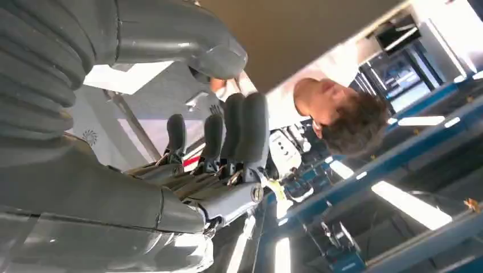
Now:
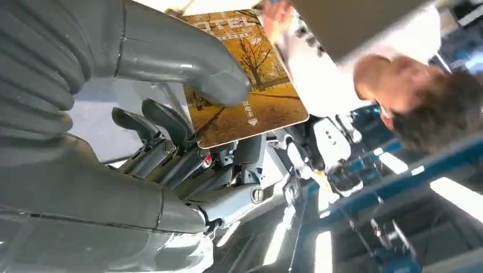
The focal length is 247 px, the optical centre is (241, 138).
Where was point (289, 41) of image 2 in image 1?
hidden
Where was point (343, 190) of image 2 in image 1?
[296, 197]
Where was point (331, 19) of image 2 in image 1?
[258, 63]
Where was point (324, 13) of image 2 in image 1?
[254, 59]
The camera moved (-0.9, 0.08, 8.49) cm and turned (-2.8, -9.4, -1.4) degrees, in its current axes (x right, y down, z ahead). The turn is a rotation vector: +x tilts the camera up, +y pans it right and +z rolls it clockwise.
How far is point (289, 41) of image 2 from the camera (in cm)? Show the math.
Same point in image 1: hidden, so can't triangulate
Depth by eye ~ 81.3 cm
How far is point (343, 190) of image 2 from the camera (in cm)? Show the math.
Same point in image 1: (296, 197)
Lens distortion: small
Without the rotation = (296, 197) rotated by (2.8, 9.4, 1.4) degrees = (338, 189)
Disparity in x = 338 - 343 = -5 px, too small to triangulate
Depth by eye ~ 198.7 cm
